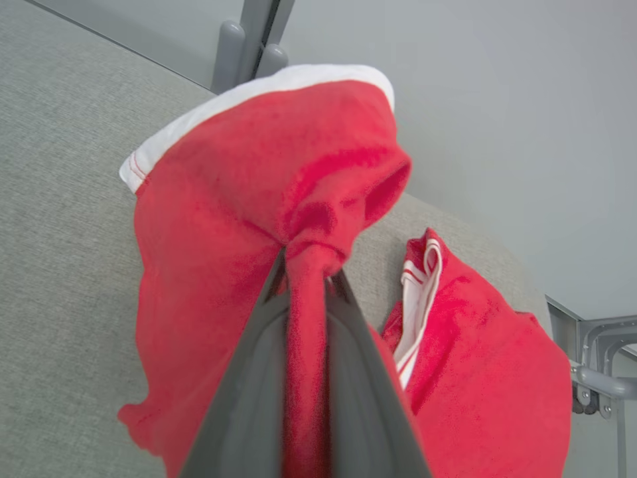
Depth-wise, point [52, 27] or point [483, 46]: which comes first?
point [52, 27]
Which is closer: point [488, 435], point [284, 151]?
point [284, 151]
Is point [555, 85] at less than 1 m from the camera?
yes
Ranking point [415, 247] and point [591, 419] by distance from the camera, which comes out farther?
point [591, 419]
